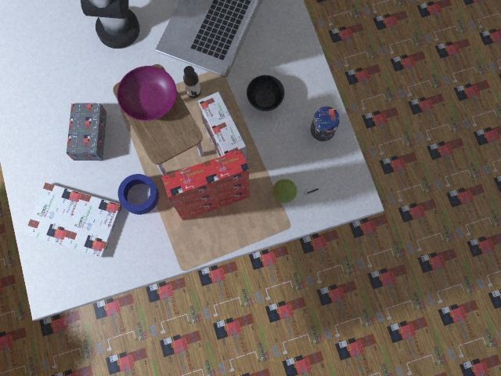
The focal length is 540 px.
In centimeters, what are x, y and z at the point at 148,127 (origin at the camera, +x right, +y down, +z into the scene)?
(-27.2, -16.2, 143.6)

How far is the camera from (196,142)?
1425 millimetres

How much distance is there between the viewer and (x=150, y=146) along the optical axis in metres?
1.42

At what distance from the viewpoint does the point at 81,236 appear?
4.975 feet

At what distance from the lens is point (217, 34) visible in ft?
5.55

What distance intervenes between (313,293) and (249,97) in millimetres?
1102

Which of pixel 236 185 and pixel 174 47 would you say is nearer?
pixel 236 185

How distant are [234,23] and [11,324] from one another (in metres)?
1.63

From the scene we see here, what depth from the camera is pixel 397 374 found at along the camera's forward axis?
2.30 metres

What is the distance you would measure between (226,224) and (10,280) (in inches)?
53.26

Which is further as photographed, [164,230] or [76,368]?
[76,368]

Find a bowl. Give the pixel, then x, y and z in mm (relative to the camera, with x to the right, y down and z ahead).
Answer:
[146,93], at (-280, -255, 1457)

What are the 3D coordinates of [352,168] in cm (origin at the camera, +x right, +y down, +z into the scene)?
(30.2, -5.7, 159.1)

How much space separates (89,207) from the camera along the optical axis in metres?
1.54

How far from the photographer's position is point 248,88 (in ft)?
5.29

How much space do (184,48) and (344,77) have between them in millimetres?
1188

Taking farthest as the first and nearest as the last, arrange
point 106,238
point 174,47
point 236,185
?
1. point 174,47
2. point 106,238
3. point 236,185

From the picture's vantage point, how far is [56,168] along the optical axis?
5.222 ft
